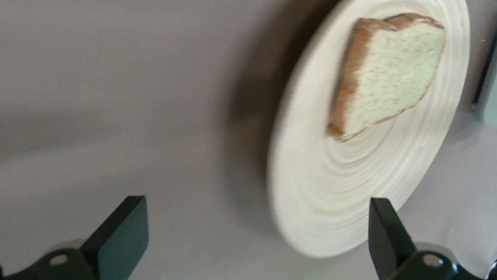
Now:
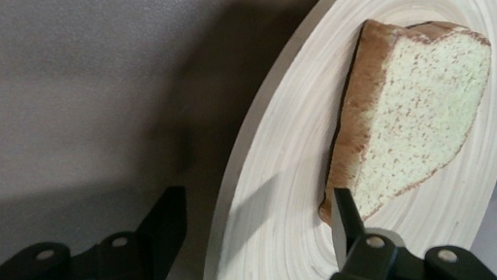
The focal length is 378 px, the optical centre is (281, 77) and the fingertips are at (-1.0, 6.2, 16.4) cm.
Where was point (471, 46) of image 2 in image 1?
[428, 30]
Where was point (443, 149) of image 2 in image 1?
[409, 96]
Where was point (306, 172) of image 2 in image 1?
[320, 104]
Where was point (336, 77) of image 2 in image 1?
[340, 50]
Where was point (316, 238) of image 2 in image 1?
[325, 146]
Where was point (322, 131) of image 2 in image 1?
[331, 81]
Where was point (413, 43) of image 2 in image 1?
[385, 31]
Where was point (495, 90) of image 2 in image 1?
[452, 57]
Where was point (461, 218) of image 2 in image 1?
[425, 145]
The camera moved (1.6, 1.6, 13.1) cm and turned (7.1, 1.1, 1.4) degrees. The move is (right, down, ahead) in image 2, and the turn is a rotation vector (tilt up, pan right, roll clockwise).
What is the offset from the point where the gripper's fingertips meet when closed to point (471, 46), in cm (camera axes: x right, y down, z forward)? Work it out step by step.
Same point in image 1: (428, 30)
Lens distortion: small
Without the rotation = (428, 30) rotated by (-7.1, -1.1, -1.4) degrees = (418, 74)
Parallax in x = 418 - 471 = -53 px
Pixels from centre = 418 - 281 = 137 px
Depth = (focal length * move right - pixels from centre * move ahead) / parallax = (378 * 1.6 - 137 * 13.1) / (-53) = (604.8 - 1794.7) / (-53) = -1189.9 / (-53) = 22.5 cm
Right of the camera = (x - centre x) * depth / focal length = (471 - 281) * 22.5 / 378 = 11.3 cm
Down from the camera = (y - centre y) * depth / focal length = (46 - 77) * 22.5 / 378 = -1.8 cm
From the fingertips = (right, down, depth) - fingertips = (11.3, -1.8, 22.5) - (-1.0, 6.2, 16.4) = (12.3, -8.0, 6.1) cm
Between the fingers? no
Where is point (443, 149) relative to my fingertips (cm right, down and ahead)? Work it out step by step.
Same point in image 1: (409, 96)
Lens distortion: small
Without the rotation = (409, 96) rotated by (-7.1, -1.1, -1.4) degrees = (404, 140)
Parallax in x = 404 - 443 = -39 px
Pixels from centre = 404 - 281 = 123 px
Depth = (focal length * move right - pixels from centre * move ahead) / parallax = (378 * 1.6 - 123 * 13.1) / (-39) = (604.8 - 1611.3) / (-39) = -1006.5 / (-39) = 25.8 cm
Right of the camera = (x - centre x) * depth / focal length = (443 - 281) * 25.8 / 378 = 11.1 cm
Down from the camera = (y - centre y) * depth / focal length = (149 - 77) * 25.8 / 378 = 4.9 cm
From the fingertips = (right, down, depth) - fingertips = (11.1, 4.9, 25.8) - (-1.0, 6.2, 16.4) = (12.1, -1.3, 9.4) cm
Between the fingers? no
